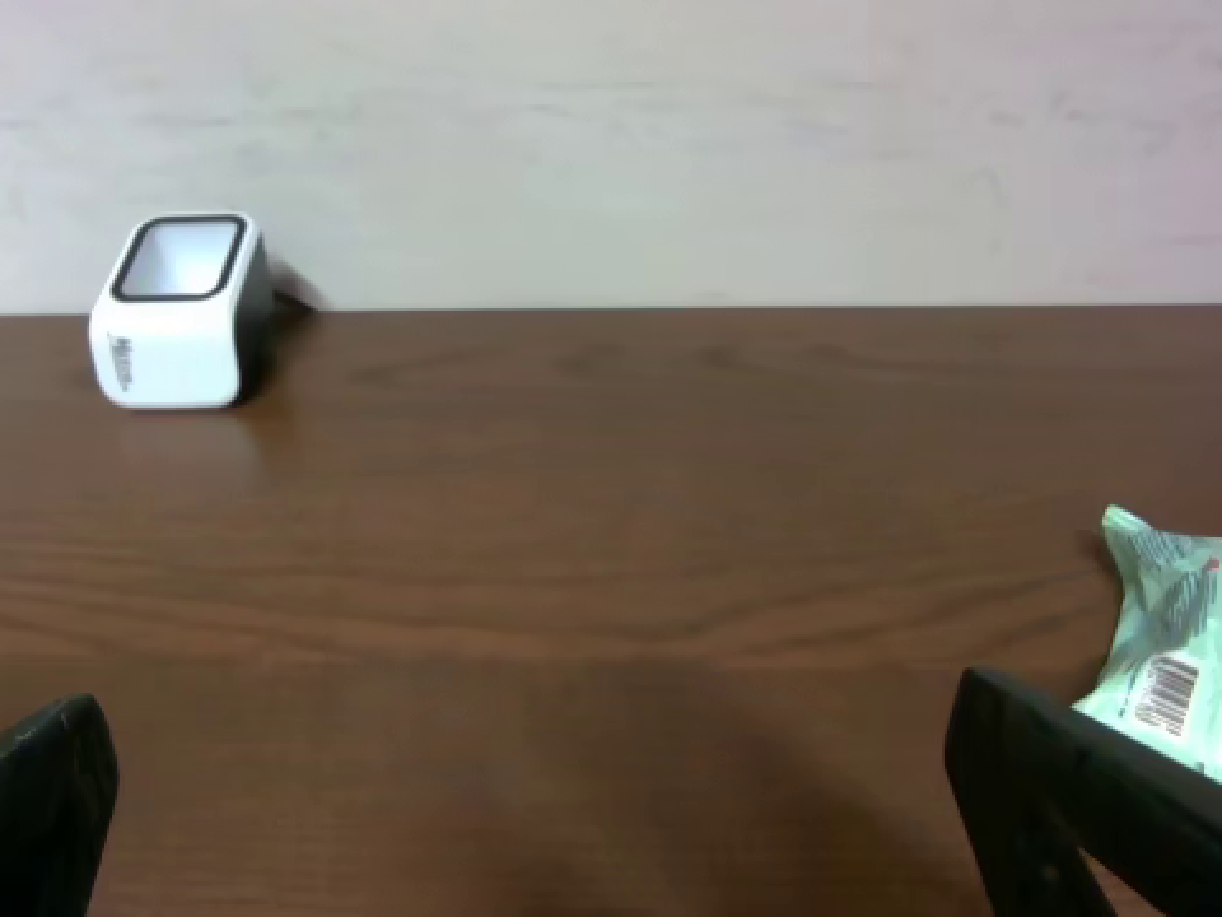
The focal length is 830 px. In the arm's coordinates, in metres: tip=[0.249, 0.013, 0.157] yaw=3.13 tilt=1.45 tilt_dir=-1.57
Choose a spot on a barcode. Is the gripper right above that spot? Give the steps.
Barcode: pixel (1167, 689)
Going straight down, the gripper lands: below the image
Offset right in the image ≈ 0.205 m
Offset up in the image ≈ 0.127 m
Image right, in the arm's axes = (cos(yaw), sin(yaw)) = (cos(3.13), sin(3.13)) = (-1.000, 0.012)
Image up, in the arm's axes = (-sin(yaw), cos(yaw)) = (-0.012, -1.000)
Move = offset right · image right + offset up · image up = 0.205 · (-1.000, 0.012) + 0.127 · (-0.012, -1.000) = (-0.207, -0.125) m
Goal = tip + move = (0.249, 0.013) + (-0.207, -0.125) = (0.042, -0.112) m
Length of the move = √((-0.207)² + (-0.125)²) = 0.242 m
Lined up (within 0.02 m)? 0.242 ≥ 0.02, so no
